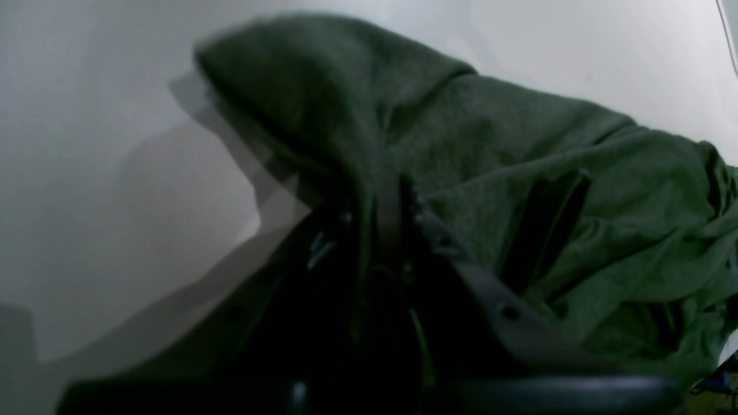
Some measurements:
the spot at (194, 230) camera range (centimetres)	9.0
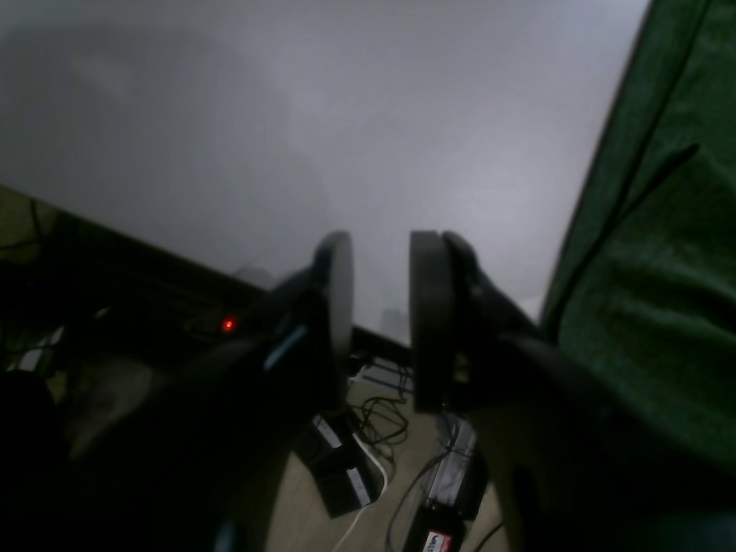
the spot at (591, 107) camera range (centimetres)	16.8
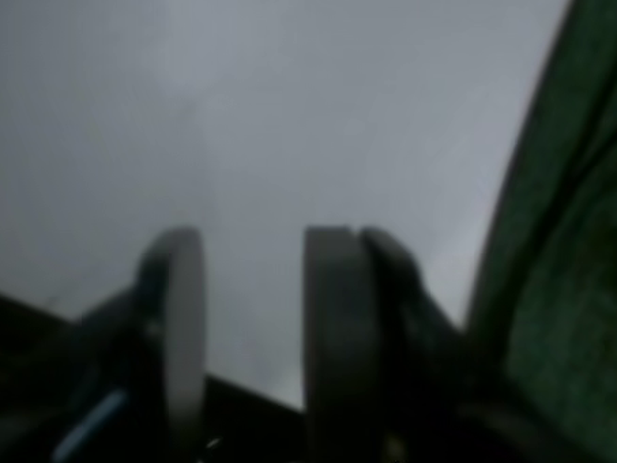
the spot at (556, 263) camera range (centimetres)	18.5
